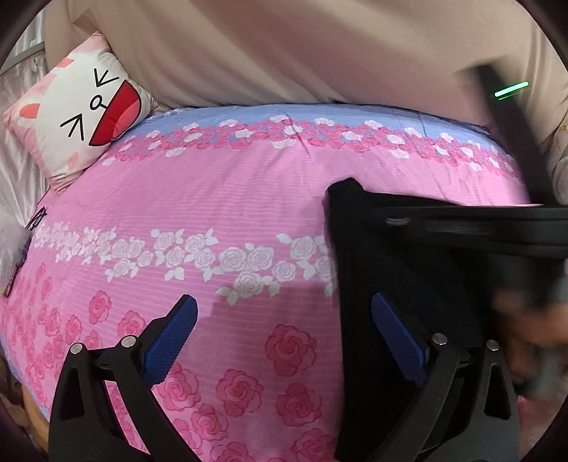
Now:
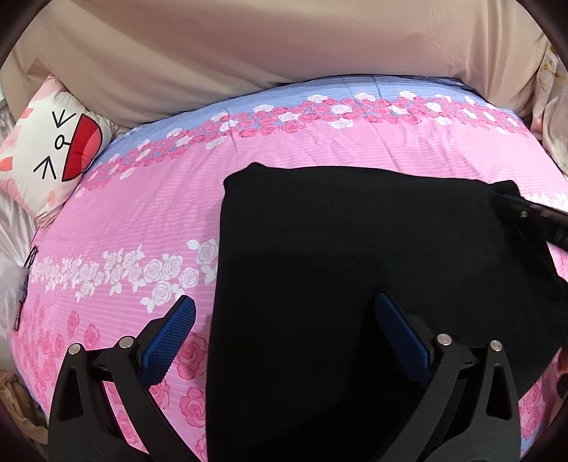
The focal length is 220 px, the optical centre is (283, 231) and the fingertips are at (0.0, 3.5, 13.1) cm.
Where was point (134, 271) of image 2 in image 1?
[204, 257]
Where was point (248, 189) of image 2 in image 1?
[352, 202]
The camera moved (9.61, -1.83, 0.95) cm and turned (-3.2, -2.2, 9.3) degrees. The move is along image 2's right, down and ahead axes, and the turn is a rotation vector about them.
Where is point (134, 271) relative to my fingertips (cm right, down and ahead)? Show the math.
Match in image 1: (204, 257)
Lens distortion: too large to triangulate
Estimated depth ≈ 19.3 cm
Right of the camera ≈ -15.8 cm
Down from the camera ≈ 4.3 cm
From the fingertips = (right, down, depth) - fingertips = (-15.8, 4.3, 19.3) - (0.0, 3.5, 13.1) = (-15.8, 0.8, 6.2) cm
Between the fingers? no
